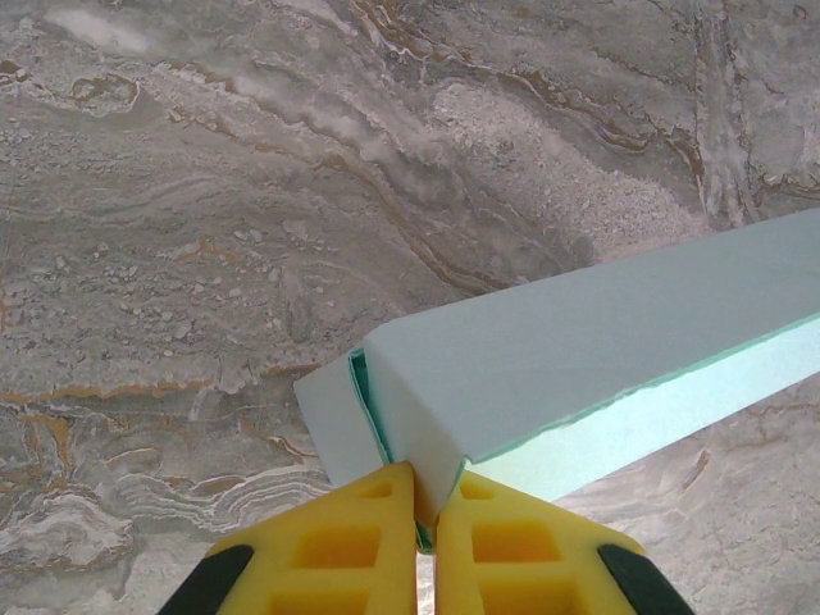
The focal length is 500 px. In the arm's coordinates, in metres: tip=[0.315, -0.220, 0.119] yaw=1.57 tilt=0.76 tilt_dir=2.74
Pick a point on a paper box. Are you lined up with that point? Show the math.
Paper box: at (545, 383)
Going straight down, the gripper lands at: (326, 463)
Error right in the picture ≈ 0.011 m
Error up in the picture ≈ 0.019 m
Picture right, in the arm's axes = (cos(yaw), sin(yaw)) = (cos(1.57), sin(1.57)) = (0.001, 1.000)
Picture up, in the arm's axes = (-sin(yaw), cos(yaw)) = (-1.000, 0.001)
Move = error right × picture right + error up × picture up = 0.011 × (0.001, 1.000) + 0.019 × (-1.000, 0.001) = (-0.019, 0.011) m
Target = tip + move = (0.315, -0.220) + (-0.019, 0.011) = (0.296, -0.209) m
Distance to move = √((-0.019)² + 0.011²) = 0.022 m
Lined up (within 0.02 m)? 0.022 ≥ 0.02, so no
